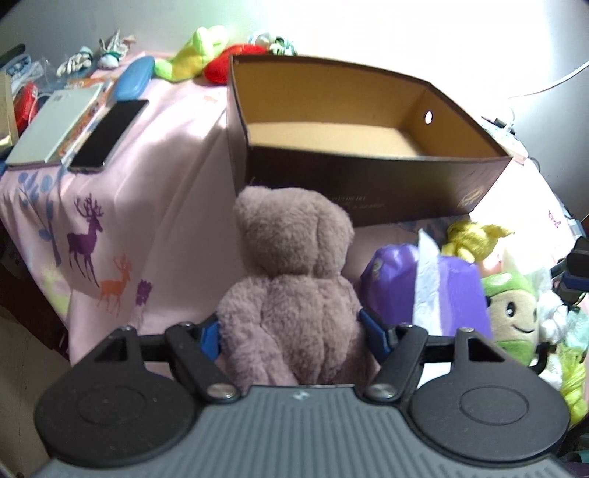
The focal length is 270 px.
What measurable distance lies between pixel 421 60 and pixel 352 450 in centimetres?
76.8

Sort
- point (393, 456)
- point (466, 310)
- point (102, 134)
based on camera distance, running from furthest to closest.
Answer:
point (102, 134) > point (466, 310) > point (393, 456)

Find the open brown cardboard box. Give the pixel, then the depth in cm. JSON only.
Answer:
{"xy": [368, 184], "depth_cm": 21.6}

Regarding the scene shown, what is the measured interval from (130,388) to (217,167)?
29.4cm

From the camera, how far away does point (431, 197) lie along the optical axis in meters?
0.267

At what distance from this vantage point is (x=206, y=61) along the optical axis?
0.424m

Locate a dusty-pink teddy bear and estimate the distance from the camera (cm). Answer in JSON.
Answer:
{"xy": [291, 294], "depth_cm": 11.6}

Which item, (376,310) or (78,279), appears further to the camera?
(78,279)

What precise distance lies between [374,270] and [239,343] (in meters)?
0.134

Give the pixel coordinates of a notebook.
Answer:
(55, 125)

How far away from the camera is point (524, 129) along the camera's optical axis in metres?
0.636

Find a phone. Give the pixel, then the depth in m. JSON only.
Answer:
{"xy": [107, 136], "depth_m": 0.312}

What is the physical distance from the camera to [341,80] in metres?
0.337

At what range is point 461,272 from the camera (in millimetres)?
196

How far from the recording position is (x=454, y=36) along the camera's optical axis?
1.508 feet

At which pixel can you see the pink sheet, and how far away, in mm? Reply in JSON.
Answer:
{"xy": [110, 239], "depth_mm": 279}

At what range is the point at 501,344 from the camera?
174 mm

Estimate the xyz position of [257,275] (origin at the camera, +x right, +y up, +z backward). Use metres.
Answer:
(-0.022, -0.015, -0.126)

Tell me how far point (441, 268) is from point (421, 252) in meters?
0.029

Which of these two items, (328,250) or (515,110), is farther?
(515,110)

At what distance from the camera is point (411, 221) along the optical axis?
31.1cm

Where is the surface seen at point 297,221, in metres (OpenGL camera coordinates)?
(-0.003, 0.010, -0.124)
